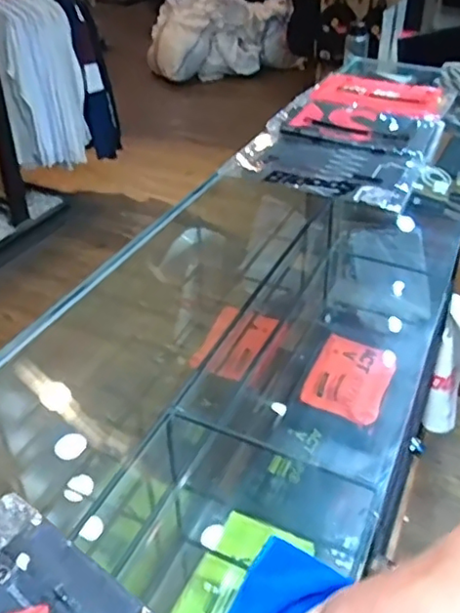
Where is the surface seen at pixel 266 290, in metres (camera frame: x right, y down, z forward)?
(0.117, -0.054, 1.905)

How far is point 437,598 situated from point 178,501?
869 millimetres

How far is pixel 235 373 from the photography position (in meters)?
1.741

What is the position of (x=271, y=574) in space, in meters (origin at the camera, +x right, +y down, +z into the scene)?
(0.029, 0.182, 0.430)

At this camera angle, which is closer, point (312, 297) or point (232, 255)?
point (312, 297)

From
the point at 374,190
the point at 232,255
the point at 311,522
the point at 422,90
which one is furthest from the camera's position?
the point at 232,255

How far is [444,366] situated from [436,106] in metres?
0.789

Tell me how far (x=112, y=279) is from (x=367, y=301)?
4.154 feet

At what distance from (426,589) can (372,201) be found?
630mm

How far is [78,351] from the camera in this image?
8.047 ft

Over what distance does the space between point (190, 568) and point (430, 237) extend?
1097mm

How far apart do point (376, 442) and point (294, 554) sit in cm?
131.3

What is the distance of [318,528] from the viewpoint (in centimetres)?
145.3

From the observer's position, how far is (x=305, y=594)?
1.388ft

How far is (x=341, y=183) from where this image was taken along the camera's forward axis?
0.937 metres

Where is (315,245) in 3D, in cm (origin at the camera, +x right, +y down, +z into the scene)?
(27.1, -19.3, 185.8)

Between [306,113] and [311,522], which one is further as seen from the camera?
[311,522]

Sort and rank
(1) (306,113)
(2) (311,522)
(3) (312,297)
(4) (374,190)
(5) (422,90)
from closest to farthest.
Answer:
(4) (374,190) < (1) (306,113) < (5) (422,90) < (2) (311,522) < (3) (312,297)

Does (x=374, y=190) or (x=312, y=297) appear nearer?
(x=374, y=190)

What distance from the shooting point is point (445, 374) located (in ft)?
5.632

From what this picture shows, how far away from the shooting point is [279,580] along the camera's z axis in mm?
429

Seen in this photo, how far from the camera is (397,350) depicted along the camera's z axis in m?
1.900

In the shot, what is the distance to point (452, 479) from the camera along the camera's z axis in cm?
202.0
